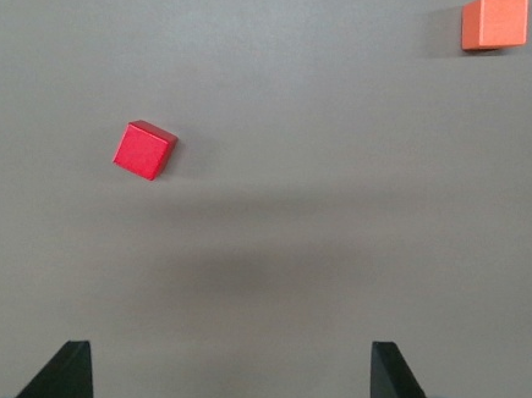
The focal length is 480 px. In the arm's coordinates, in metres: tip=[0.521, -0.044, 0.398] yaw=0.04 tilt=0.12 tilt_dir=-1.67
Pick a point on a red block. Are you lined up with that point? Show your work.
Red block: at (146, 147)
Going straight down, the gripper lands at: (259, 155)
Gap right in the picture ~ -0.122 m
Gap up in the picture ~ 0.020 m
Picture right, in the arm's axes = (cos(yaw), sin(yaw)) = (cos(0.04), sin(0.04)) = (0.999, 0.040)
Picture up, in the arm's axes = (-sin(yaw), cos(yaw)) = (-0.040, 0.999)
Move = gap right * picture right + gap up * picture up = -0.122 * (0.999, 0.040) + 0.020 * (-0.040, 0.999) = (-0.123, 0.015) m
Target = tip + move = (0.521, -0.044) + (-0.123, 0.015) = (0.398, -0.029) m
Length of the move = sqrt((-0.123)**2 + 0.015**2) = 0.124 m
Lined up (within 0.02 m)? 0.124 >= 0.02, so no
